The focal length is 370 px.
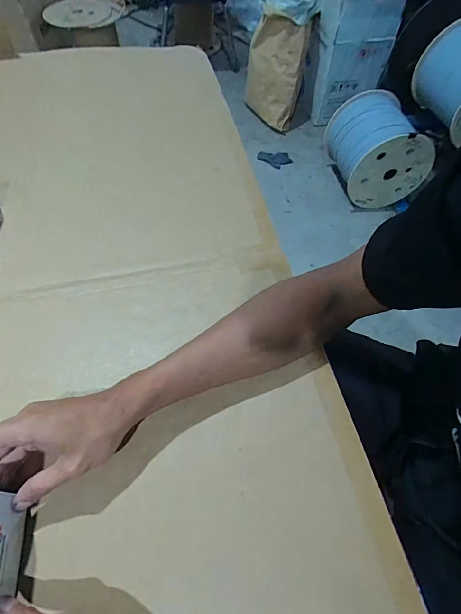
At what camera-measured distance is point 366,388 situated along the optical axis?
0.49 m

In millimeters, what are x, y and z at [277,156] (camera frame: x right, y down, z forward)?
(224, -721, 1774)

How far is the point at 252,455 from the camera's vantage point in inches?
14.69

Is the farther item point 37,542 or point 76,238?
point 76,238

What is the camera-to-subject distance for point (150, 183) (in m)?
0.57

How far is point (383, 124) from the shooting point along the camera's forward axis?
1445mm

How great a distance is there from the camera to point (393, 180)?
152.0 centimetres

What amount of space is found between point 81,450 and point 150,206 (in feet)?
1.20

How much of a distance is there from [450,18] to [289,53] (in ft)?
2.09

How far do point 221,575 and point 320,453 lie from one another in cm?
14.0

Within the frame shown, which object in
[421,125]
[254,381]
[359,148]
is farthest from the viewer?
[421,125]

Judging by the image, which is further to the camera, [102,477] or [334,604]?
[102,477]

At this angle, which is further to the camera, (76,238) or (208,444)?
(76,238)

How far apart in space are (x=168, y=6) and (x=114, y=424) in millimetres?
2380

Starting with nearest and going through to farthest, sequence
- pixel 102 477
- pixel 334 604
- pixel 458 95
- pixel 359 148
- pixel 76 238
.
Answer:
pixel 334 604
pixel 102 477
pixel 76 238
pixel 359 148
pixel 458 95

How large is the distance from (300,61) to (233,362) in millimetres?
1857

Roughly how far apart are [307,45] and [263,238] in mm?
1742

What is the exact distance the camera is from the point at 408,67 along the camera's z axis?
157.0cm

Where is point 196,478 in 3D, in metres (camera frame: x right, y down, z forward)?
(-0.033, 0.167, 0.360)

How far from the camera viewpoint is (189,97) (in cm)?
64.3

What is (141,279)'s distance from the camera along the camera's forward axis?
48.9 cm

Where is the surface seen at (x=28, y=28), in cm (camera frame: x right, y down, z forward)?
(-96.9, -133.7, 177.6)

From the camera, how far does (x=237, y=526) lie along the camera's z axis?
34.2 cm
